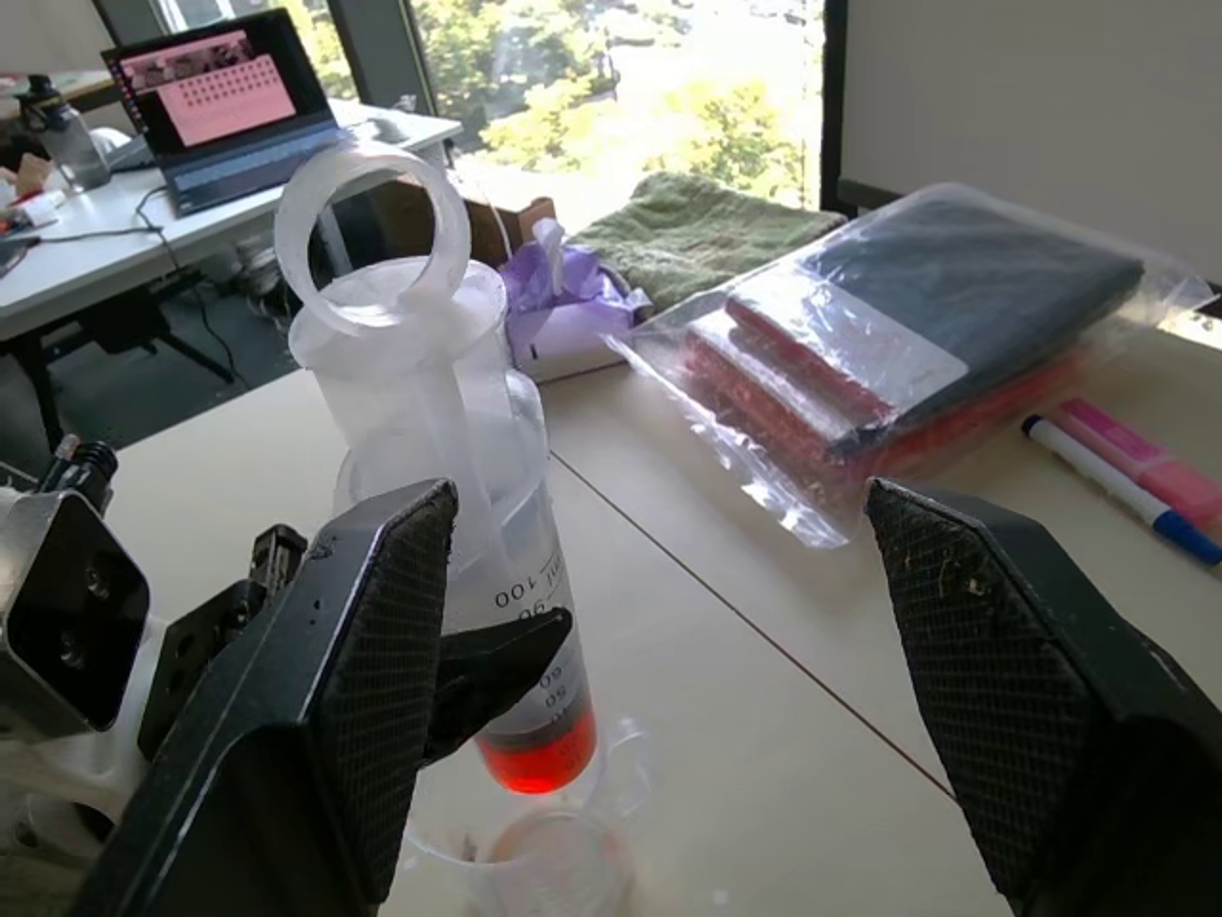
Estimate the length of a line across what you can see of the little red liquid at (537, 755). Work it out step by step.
Real size: about 3.1 cm
Edge pixels: (492, 772), (596, 734)
Apparent size = sqrt((596 - 492)^2 + (772 - 734)^2) = 111 px
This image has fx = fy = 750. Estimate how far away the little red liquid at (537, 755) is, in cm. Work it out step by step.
Distance = focal length * real size / apparent size = 750 * 3.1 / 111 = 20.9 cm
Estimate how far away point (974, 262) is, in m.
0.47
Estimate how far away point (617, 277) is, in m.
0.61
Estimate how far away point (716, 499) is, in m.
0.44
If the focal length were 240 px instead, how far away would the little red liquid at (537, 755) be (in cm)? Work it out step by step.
Distance = focal length * real size / apparent size = 240 * 3.1 / 111 = 6.7 cm
